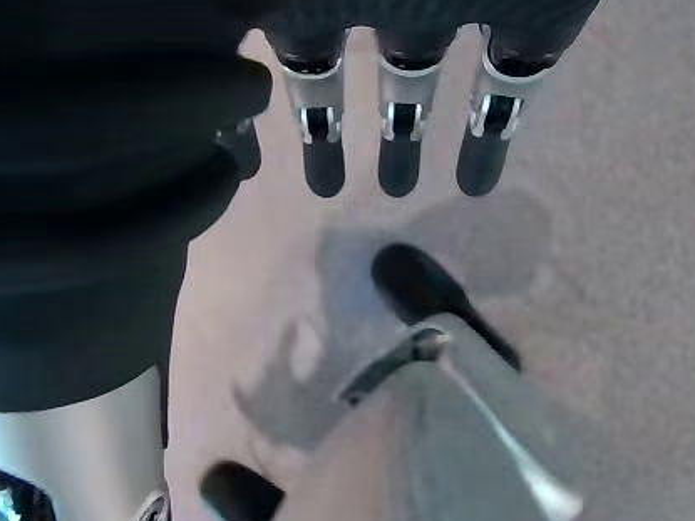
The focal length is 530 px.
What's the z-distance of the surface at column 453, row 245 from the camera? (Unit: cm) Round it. 57
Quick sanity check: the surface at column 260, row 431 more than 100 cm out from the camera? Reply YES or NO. NO
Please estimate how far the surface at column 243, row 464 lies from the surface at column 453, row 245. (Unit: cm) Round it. 35
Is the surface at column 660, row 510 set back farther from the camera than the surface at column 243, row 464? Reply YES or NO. NO
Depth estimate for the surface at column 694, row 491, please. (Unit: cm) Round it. 52
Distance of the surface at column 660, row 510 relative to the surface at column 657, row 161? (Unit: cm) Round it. 35
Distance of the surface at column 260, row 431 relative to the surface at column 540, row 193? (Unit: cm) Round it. 41
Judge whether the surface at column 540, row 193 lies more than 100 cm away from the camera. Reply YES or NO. NO
